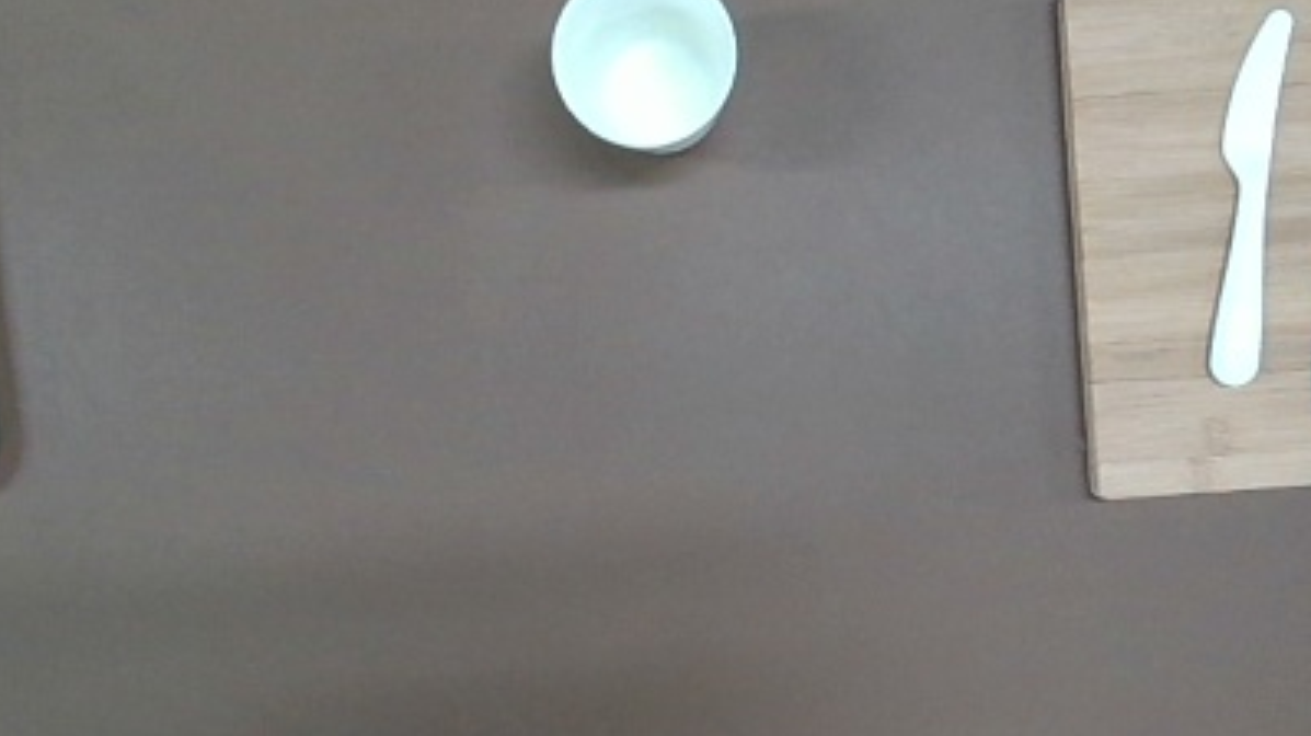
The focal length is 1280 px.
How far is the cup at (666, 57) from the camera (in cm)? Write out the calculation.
Real size ~ 7.5 cm
Edges: (553, 57), (734, 57)
Size in pixels = 734 - 553 = 181 px
Distance from the camera = focal length * real size / size in pixels = 1280 * 7.5 / 181 = 53.0 cm
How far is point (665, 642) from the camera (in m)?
0.61
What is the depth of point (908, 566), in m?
0.61
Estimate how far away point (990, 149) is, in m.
0.60
